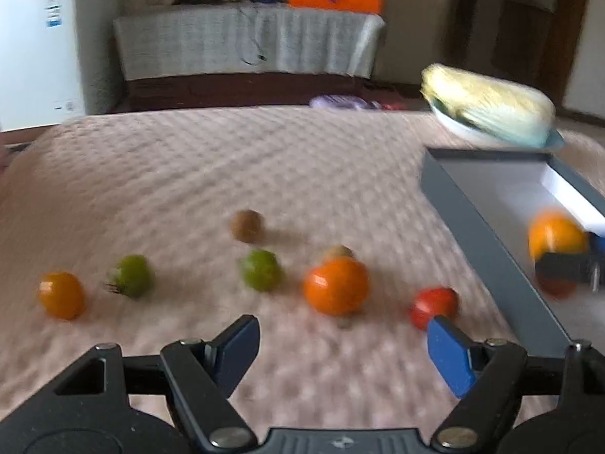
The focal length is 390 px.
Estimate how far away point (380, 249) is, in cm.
29.7
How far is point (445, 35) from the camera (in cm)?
196.1
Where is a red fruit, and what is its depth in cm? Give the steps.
Location: (432, 301)
Edge pixels: (410, 315), (458, 296)
Size in the image = √((458 - 410)² + (315 - 296)²) = 52 px
Physical size ≈ 3.2 cm
Depth = focal length · physical size / size in the image = 390 · 3.2 / 52 = 24.0 cm
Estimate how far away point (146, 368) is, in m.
0.09
